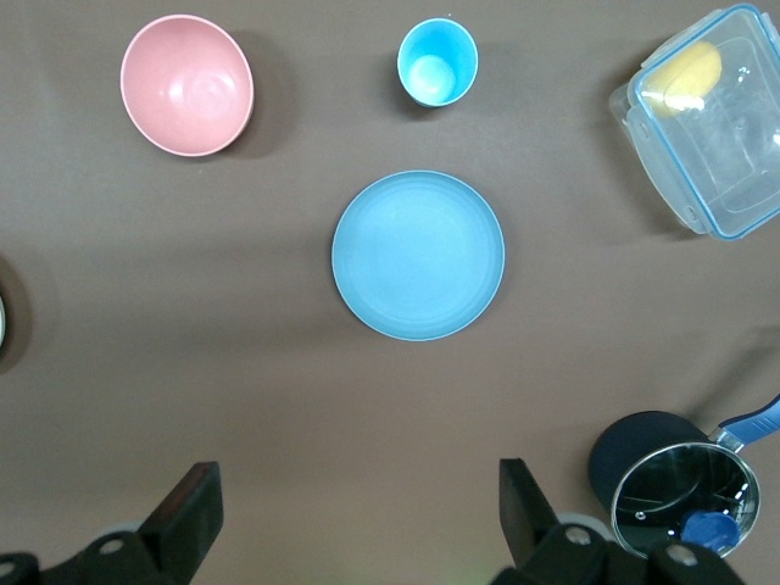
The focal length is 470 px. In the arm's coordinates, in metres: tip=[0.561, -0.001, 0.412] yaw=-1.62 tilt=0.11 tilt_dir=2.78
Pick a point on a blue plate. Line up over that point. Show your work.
Blue plate: at (419, 255)
Where the gripper would land: (392, 268)
Error right in the image ≈ 0.033 m
Error up in the image ≈ 0.016 m
Image right, in the arm's axes = (cos(yaw), sin(yaw)) = (cos(-1.62), sin(-1.62)) = (-0.049, -0.999)
Image up, in the arm's axes = (-sin(yaw), cos(yaw)) = (0.999, -0.049)
Move = error right × image right + error up × image up = 0.033 × (-0.049, -0.999) + 0.016 × (0.999, -0.049) = (0.014, -0.034) m
Goal = tip + move = (0.561, -0.001) + (0.014, -0.034) = (0.575, -0.035) m
Length of the move = √(0.014² + (-0.034)²) = 0.037 m
Lined up before moving (within 0.02 m)? 0.037 ≥ 0.02, so no
